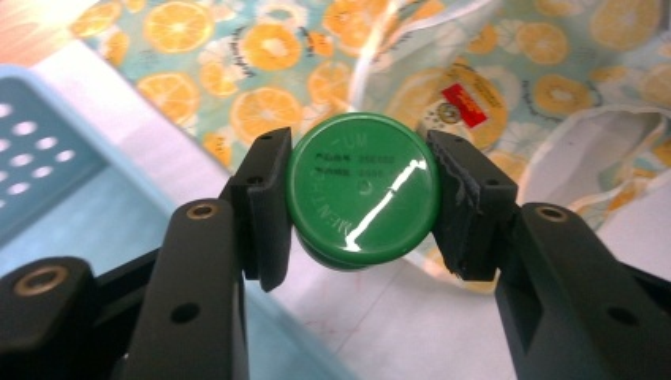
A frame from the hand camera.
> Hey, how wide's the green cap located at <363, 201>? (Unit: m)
0.035 metres
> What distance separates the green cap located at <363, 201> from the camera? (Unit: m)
0.078 metres
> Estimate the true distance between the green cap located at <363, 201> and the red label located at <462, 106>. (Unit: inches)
8.0 inches
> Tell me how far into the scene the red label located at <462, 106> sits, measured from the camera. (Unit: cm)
25.1 centimetres
